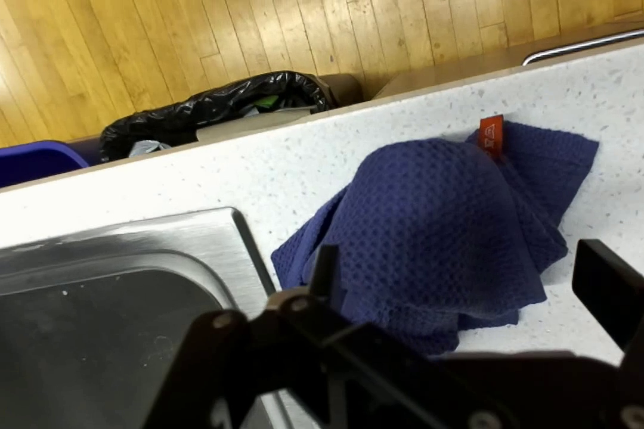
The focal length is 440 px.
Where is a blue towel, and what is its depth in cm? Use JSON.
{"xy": [439, 222], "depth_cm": 19.1}
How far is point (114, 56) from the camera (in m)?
1.141
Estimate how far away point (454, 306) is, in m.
0.193
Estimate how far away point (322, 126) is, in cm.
25.5
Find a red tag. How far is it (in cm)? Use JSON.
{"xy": [489, 131], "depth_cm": 24.0}
